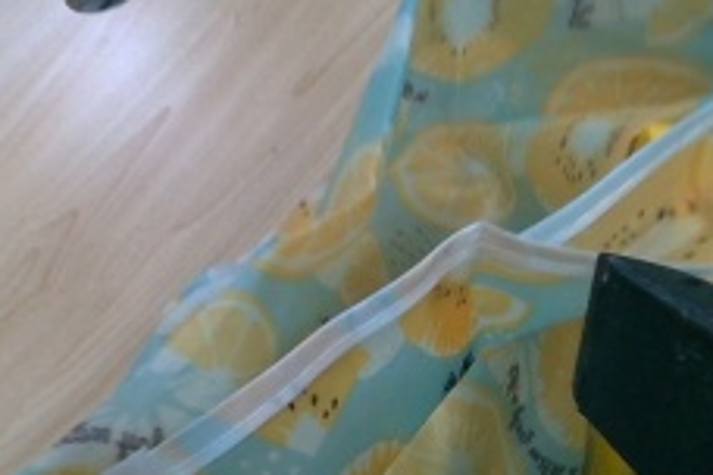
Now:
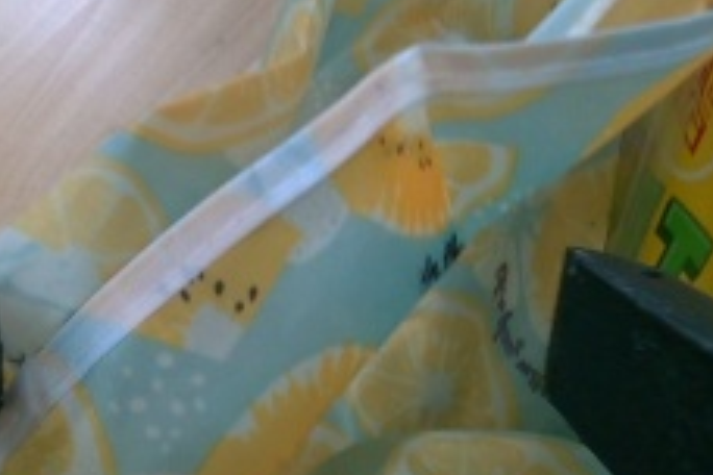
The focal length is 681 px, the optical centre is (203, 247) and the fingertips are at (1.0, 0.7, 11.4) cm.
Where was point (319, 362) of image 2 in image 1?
[370, 454]
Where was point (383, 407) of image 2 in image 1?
out of view
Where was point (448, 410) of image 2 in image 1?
out of view
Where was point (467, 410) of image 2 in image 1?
out of view
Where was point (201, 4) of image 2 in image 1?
[257, 116]
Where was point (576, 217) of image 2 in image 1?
[574, 336]
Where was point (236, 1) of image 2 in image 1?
[287, 115]
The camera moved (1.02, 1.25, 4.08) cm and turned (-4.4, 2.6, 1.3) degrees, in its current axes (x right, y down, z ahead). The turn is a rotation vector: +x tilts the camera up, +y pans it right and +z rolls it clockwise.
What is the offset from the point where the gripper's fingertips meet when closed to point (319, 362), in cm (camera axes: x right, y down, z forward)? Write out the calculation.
Same point in image 1: (370, 454)
Lens distortion: small, but the point shifts too little to triangulate reliably
Estimated depth ≈ 10.1 cm
Right of the camera = (x - centre x) · depth / focal length = (319 - 203) · 10.1 / 681 = 1.7 cm
Down from the camera = (y - centre y) · depth / focal length = (362 - 247) · 10.1 / 681 = 1.7 cm
From the fingertips = (right, down, depth) - fingertips = (1.7, 1.7, 10.1) - (1.0, 0.7, 11.4) = (0.7, 1.0, -1.3) cm
Would the fingertips close on that exact spot? yes
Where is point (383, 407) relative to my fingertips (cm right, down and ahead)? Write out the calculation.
Same point in image 1: out of view, so can't triangulate
Estimated depth ≈ 17.4 cm
Right of the camera = (x - centre x) · depth / focal length = (383 - 203) · 17.4 / 681 = 4.6 cm
Down from the camera = (y - centre y) · depth / focal length = (407 - 247) · 17.4 / 681 = 4.1 cm
From the fingertips = (right, down, depth) - fingertips = (4.6, 4.1, 17.4) - (1.0, 0.7, 11.4) = (3.6, 3.4, 6.0) cm
Would the fingertips close on that exact spot? no
